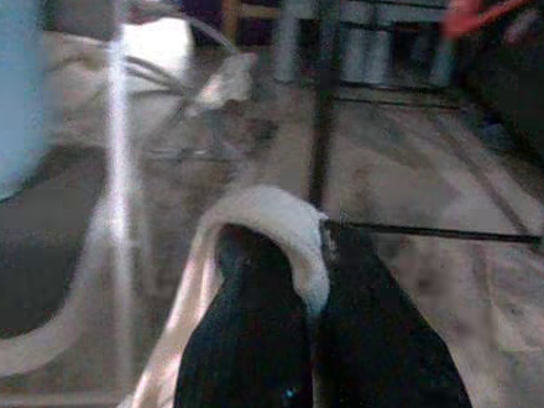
point <256, 238> or point <496, 254> nearer to camera -> I'd say point <256, 238>.
point <20, 297> or point <36, 221> nearer to camera -> I'd say point <20, 297>.
point <485, 325> or point <208, 338> nearer to camera -> I'd say point <208, 338>.
What is the distance between the camera and point <476, 385>? No need to be exact. -> 862mm or so.
